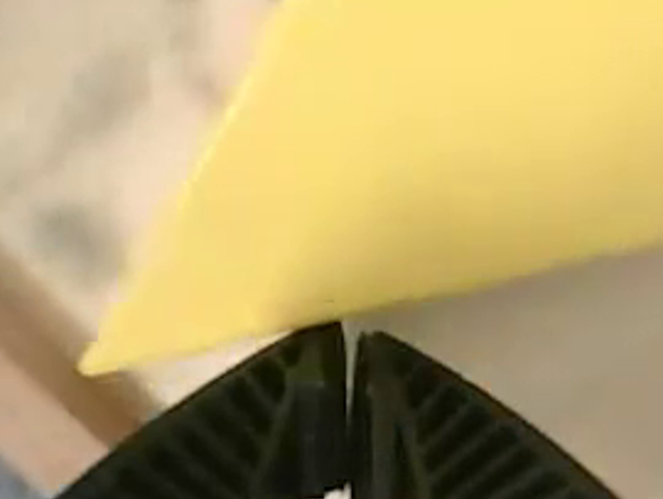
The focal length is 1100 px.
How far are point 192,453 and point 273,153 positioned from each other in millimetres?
32

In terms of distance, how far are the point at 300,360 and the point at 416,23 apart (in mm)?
36

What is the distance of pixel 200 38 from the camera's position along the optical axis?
113 mm

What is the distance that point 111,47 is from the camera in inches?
4.50

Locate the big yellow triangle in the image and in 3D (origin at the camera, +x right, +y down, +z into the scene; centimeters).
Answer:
(489, 60), at (1.6, -1.9, 11.1)

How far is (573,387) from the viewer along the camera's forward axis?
12.8 cm

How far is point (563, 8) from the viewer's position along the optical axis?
0.357 feet

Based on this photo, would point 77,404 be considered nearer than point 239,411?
No

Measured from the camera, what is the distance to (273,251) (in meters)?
0.119

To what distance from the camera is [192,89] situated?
0.379 ft

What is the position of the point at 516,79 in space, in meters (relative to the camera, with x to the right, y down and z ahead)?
(0.019, -0.017, 0.112)

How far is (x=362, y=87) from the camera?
112mm

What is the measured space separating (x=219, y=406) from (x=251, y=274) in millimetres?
19

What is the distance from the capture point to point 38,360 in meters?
0.125

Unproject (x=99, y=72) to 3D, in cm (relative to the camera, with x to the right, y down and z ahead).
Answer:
(-2.4, -1.8, 11.5)
